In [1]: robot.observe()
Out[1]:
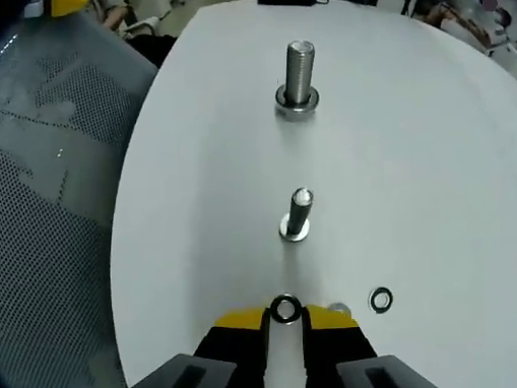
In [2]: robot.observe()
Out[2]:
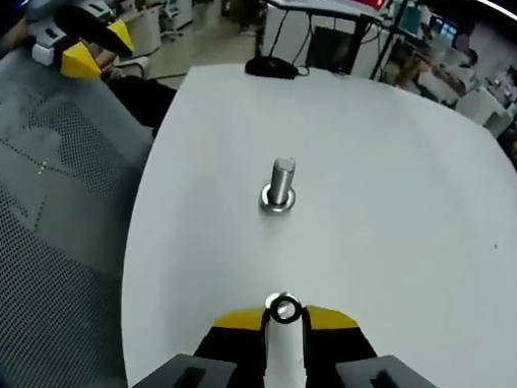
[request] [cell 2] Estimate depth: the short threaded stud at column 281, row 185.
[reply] 7.7 inches.
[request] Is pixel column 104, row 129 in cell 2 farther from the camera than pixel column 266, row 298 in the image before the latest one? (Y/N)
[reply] Y.
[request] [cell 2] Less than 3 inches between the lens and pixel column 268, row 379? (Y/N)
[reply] N.
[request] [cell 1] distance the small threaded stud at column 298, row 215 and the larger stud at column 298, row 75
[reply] 4.2 inches.
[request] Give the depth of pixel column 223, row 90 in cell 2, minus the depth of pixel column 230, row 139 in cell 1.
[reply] 7.6 inches.
